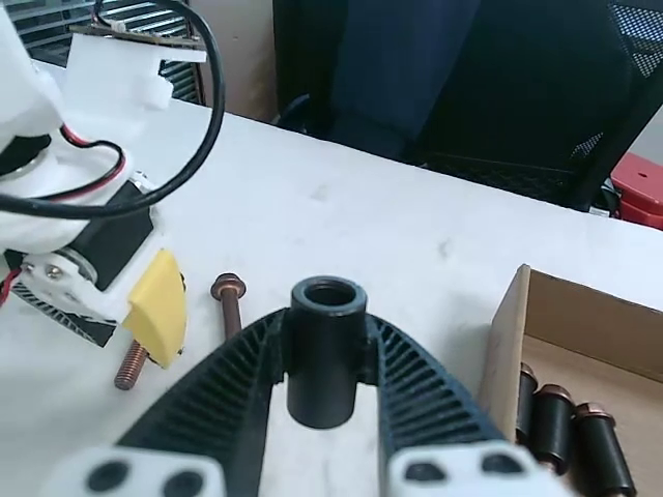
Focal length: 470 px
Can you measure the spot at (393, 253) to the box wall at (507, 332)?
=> ~4.9 in
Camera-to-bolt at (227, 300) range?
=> ~10.8 in
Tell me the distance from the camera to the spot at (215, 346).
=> ~10.3 in
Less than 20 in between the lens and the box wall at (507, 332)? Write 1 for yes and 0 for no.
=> 1
